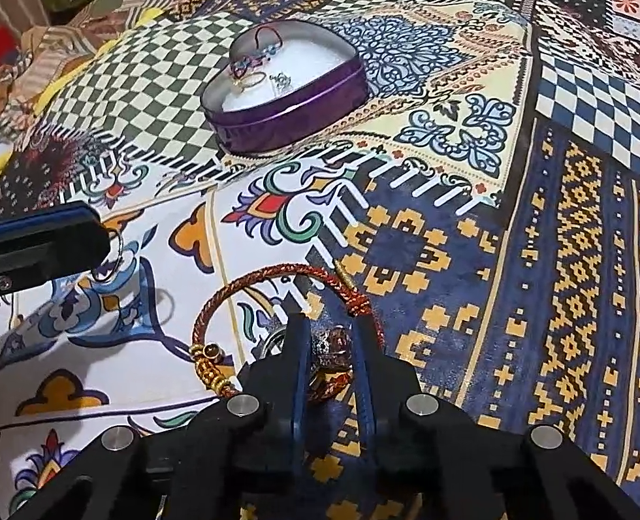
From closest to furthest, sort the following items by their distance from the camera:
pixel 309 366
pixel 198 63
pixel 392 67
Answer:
pixel 309 366
pixel 392 67
pixel 198 63

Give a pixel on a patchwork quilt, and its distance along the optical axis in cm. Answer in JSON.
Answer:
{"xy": [565, 202], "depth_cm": 16.8}

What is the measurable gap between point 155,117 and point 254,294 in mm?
199

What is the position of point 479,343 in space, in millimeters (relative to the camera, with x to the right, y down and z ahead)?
(53, 28, 125)

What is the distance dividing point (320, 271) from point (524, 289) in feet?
0.250

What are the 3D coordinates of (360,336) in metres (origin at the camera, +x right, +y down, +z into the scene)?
(0.011, 0.021, 0.108)

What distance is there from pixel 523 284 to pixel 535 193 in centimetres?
5.4

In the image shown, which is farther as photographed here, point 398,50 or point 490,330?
point 398,50

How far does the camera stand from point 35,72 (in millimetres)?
644

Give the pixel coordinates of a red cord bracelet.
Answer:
[265,283]

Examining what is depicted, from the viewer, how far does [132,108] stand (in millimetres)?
272

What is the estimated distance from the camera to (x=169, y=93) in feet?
0.939

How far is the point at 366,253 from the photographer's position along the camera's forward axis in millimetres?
154

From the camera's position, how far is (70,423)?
0.114 meters

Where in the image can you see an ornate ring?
(330, 345)

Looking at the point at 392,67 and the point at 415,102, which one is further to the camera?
the point at 392,67

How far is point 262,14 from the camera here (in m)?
0.359

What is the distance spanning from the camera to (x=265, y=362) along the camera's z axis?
9.7 centimetres

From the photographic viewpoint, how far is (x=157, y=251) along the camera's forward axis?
165 mm

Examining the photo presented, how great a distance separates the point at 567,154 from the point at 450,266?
10.5 centimetres
